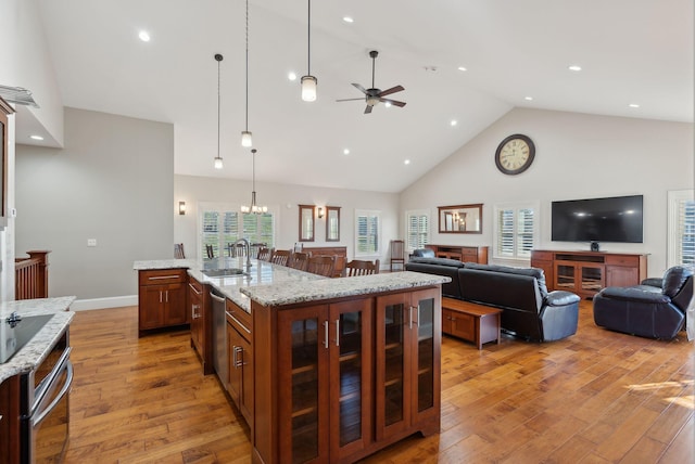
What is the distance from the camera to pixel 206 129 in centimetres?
665

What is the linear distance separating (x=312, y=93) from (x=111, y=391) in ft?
10.3

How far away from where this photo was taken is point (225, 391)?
280 centimetres

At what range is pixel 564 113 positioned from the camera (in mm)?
7312

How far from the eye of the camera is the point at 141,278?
3994mm

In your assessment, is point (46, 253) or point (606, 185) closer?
point (46, 253)

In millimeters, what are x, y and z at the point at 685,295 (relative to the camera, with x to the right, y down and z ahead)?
(4016, 754, 3896)

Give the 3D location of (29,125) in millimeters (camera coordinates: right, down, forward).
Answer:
(-4015, -1352, 4148)

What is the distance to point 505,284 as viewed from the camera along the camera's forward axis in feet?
12.7

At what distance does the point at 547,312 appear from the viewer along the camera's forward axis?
3818mm

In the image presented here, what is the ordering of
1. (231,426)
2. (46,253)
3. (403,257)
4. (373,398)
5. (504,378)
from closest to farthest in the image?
1. (373,398)
2. (231,426)
3. (504,378)
4. (46,253)
5. (403,257)

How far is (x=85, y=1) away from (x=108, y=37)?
1.60 ft

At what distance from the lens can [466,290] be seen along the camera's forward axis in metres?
4.35

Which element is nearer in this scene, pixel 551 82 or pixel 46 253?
pixel 46 253

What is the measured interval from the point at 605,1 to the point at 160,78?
5608 mm

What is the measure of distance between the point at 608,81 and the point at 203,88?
6047 millimetres

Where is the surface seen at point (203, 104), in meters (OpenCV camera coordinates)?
(-2.58, -2.29, 5.89)

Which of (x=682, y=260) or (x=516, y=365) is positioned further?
(x=682, y=260)

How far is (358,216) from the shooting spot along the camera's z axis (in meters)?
11.0

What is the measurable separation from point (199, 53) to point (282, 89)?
1.51 meters

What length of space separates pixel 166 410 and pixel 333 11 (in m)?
4.52

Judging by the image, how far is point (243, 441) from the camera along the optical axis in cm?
215

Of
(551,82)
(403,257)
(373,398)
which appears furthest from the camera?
(403,257)
